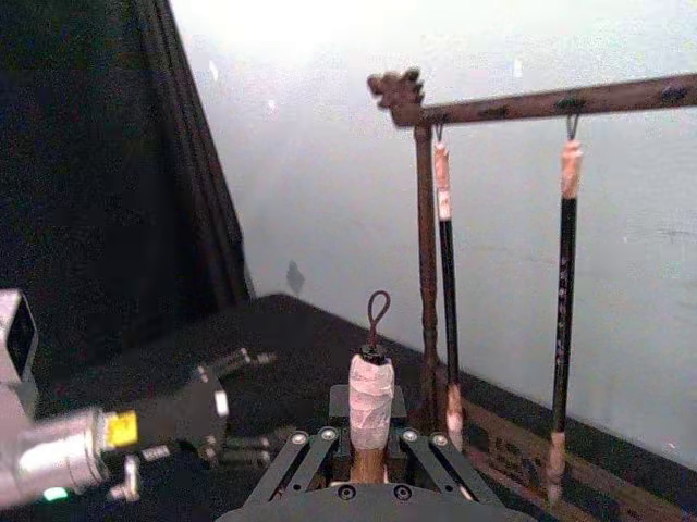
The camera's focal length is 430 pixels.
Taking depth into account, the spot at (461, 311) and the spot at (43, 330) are 73.0 centimetres apart.
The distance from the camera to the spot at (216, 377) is 37.5 centimetres.
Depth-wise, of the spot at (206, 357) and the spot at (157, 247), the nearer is the spot at (206, 357).
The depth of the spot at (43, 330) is 76.6 centimetres.
